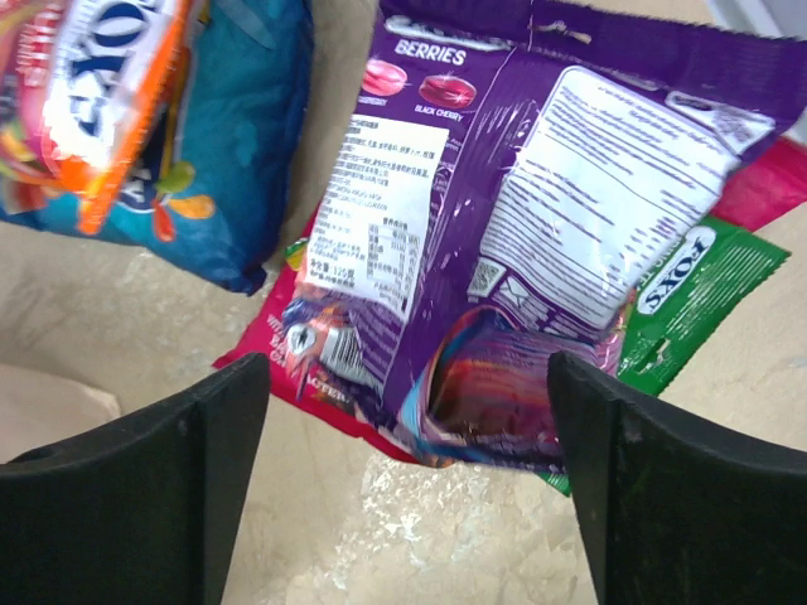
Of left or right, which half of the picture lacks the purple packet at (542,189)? left
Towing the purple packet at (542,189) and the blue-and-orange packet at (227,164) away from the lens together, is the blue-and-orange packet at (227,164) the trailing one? no
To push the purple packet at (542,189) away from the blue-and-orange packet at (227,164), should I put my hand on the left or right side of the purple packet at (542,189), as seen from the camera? left
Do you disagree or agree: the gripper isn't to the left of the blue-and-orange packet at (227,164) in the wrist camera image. agree
